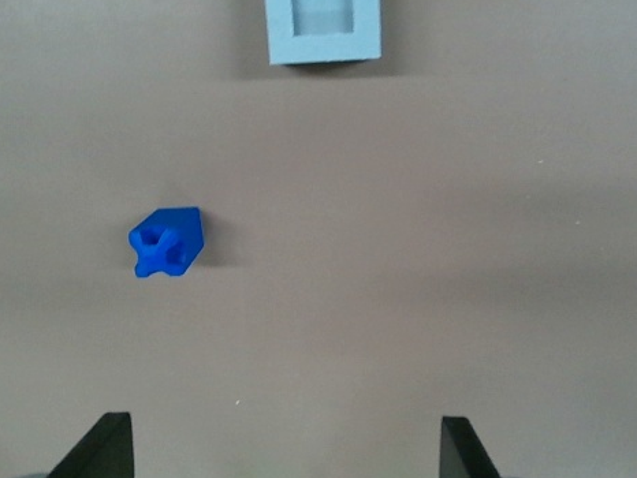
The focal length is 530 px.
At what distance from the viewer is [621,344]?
0.59 meters

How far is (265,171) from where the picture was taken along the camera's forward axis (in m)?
0.54

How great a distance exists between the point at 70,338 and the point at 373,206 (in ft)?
1.22

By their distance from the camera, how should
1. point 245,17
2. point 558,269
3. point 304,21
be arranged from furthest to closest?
point 558,269
point 245,17
point 304,21

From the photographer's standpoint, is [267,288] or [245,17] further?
[267,288]

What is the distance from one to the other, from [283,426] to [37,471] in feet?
1.04

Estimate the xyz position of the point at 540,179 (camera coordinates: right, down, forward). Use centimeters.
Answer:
(22.7, -6.1, 53.2)

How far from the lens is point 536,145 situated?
0.52m

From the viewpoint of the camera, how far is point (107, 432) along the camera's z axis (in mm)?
126

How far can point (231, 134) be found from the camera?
1.724 ft

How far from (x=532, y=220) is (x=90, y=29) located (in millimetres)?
477

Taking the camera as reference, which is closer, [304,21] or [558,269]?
[304,21]

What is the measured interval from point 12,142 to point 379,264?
0.39 meters

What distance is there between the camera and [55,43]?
50.2 centimetres

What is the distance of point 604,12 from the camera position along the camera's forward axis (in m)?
0.48

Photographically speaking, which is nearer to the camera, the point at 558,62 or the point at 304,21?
the point at 304,21

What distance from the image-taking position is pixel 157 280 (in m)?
0.58

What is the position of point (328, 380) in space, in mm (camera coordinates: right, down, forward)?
(12, 163, 609)

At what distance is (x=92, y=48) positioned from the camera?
0.50m

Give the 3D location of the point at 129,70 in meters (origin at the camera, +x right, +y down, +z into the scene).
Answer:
(-0.182, -0.163, 0.508)

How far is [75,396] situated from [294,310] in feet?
0.93

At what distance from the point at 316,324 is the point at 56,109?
34.6cm

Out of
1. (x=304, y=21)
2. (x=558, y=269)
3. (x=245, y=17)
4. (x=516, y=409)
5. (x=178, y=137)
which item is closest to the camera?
(x=304, y=21)
